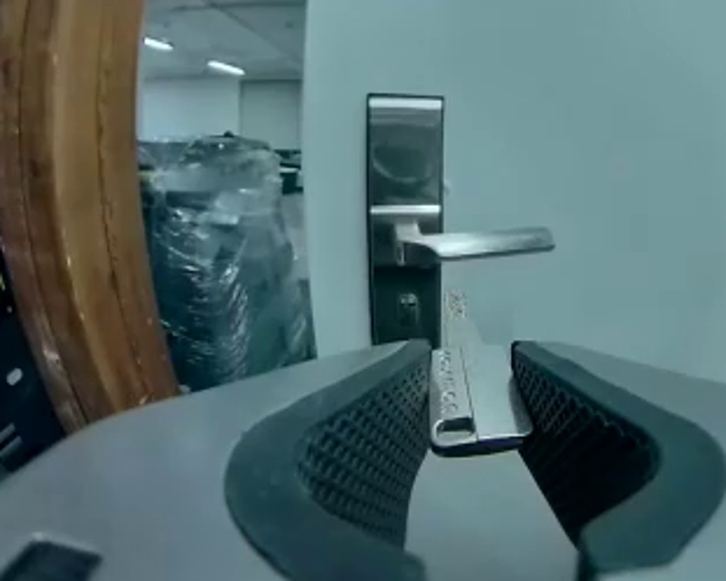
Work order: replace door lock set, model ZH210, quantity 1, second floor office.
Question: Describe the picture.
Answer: A gripper with dark textured fingers holds a metal piece in front of a pale door with a silver handle, beside a wooden frame and something wrapped in clear plastic.

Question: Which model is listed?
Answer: ZH210

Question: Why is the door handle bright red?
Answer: The door handle isn't red; it's silver.

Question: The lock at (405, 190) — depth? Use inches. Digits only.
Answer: 11.9

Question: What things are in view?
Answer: Door, handle with lock, gripper, metal piece, wooden frame, plastic-wrapped items

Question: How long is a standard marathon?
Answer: A standard marathon is about 42.2 kilometres long.

